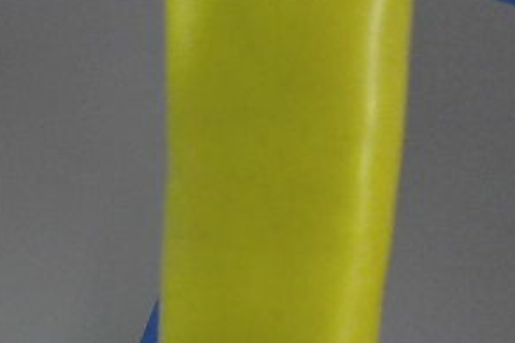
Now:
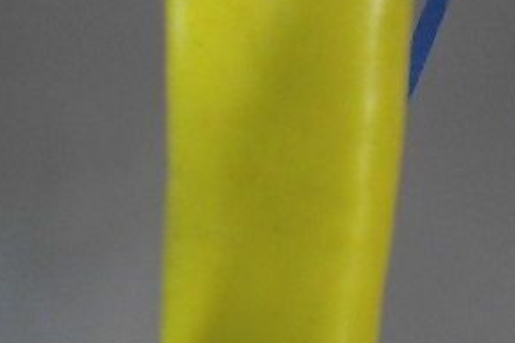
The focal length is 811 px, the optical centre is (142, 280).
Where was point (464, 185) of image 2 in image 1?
hidden
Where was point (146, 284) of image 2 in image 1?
out of view
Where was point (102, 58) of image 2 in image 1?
out of view
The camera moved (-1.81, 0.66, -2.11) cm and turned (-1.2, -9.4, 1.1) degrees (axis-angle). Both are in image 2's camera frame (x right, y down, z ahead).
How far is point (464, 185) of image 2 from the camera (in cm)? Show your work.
In image 1: hidden, so can't triangulate
Depth ≈ 37.7 cm
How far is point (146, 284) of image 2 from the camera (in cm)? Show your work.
In image 1: out of view, so can't triangulate
Depth ≈ 48.4 cm
